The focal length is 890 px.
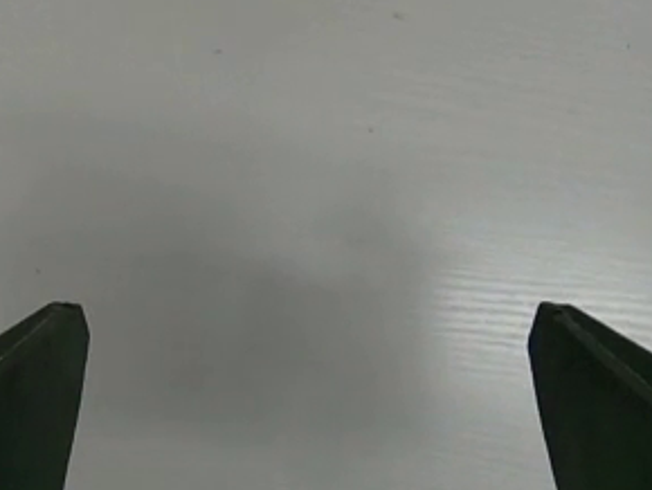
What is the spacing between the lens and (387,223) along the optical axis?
0.375 meters

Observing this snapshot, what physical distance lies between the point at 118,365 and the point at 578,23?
245 millimetres

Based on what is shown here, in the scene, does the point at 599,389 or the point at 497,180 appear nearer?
the point at 599,389

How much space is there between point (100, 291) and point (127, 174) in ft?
0.168

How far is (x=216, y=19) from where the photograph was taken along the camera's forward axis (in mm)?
379

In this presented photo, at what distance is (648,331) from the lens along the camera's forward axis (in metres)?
0.370

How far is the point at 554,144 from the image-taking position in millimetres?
373

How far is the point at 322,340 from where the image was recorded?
37.5 centimetres

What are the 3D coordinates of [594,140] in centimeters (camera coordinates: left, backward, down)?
(-11.4, -37.2, -4.4)

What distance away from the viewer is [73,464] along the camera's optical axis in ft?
1.240

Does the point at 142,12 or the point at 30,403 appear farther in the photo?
the point at 142,12

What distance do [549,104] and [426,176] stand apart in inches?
2.40

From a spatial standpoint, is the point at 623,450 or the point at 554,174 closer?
the point at 623,450

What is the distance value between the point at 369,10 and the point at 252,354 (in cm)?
15.5

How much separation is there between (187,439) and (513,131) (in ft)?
0.620

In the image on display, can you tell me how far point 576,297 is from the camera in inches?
14.61

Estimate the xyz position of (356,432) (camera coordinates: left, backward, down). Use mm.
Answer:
(-12, -373, 78)

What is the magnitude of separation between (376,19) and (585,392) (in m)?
0.281

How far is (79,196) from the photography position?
380 millimetres

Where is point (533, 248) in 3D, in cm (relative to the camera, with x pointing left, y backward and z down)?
(-8.7, -37.2, 0.1)

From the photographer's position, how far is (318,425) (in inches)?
14.73
